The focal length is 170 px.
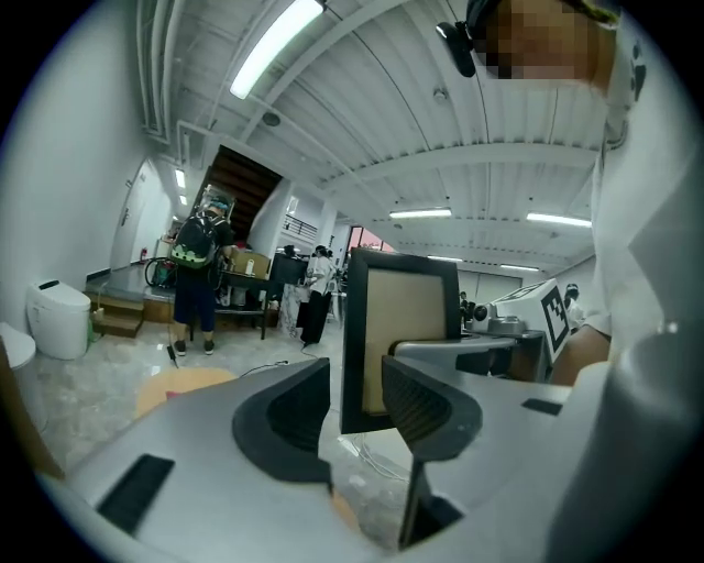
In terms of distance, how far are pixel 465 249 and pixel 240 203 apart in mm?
5945

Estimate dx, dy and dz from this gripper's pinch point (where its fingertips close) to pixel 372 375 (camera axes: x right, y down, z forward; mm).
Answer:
(5, 22, 10)

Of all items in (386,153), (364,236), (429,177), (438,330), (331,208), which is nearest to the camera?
(438,330)

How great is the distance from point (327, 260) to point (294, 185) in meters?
1.70

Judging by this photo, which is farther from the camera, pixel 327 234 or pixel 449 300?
pixel 327 234

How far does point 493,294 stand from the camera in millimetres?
4130

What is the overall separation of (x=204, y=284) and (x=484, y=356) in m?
1.81

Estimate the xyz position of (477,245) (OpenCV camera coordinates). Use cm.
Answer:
(350.0, -96.4, 408.9)

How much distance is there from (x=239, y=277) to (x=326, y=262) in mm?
1196

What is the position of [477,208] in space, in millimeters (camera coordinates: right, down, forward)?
(2238, -1301, 2505)

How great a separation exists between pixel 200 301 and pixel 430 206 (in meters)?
3.79

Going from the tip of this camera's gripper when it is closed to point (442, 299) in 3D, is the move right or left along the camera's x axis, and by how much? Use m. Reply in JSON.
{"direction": "right", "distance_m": 0.075}

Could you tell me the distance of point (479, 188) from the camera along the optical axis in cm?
202.0

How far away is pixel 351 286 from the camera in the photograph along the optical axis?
0.13m

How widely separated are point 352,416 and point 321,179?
350.5cm

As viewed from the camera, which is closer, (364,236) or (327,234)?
(327,234)

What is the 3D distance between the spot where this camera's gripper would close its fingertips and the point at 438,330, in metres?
0.07

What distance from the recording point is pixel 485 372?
0.10 m

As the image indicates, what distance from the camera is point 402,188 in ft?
8.78

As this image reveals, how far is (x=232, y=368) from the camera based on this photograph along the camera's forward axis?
1259 mm

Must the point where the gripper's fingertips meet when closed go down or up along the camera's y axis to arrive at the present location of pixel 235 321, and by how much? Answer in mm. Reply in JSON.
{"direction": "down", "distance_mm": 595}

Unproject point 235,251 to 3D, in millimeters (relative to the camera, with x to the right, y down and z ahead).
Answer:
(-1802, -426, 2185)

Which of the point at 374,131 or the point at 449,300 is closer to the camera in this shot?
the point at 449,300

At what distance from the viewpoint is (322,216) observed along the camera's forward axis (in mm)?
3348

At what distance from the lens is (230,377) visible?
0.65 metres

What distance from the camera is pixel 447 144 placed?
1496 millimetres

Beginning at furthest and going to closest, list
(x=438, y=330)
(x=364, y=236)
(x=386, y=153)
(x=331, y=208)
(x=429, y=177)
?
(x=364, y=236)
(x=331, y=208)
(x=429, y=177)
(x=386, y=153)
(x=438, y=330)
